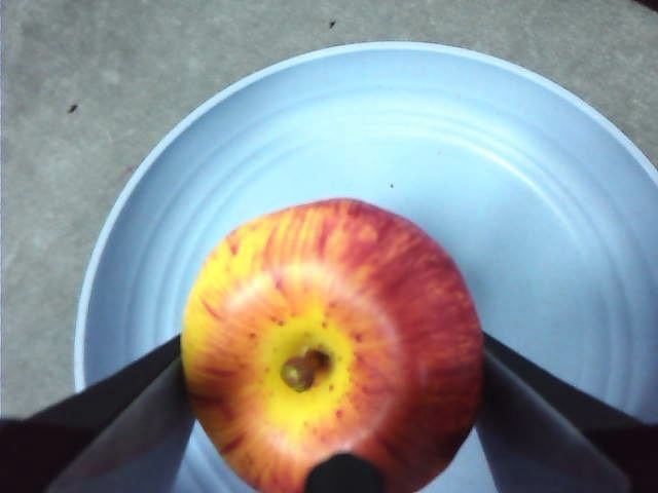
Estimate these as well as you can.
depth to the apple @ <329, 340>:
8.8 cm
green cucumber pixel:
no green cucumber in view
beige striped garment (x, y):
not in this picture
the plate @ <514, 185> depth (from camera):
17.4 cm
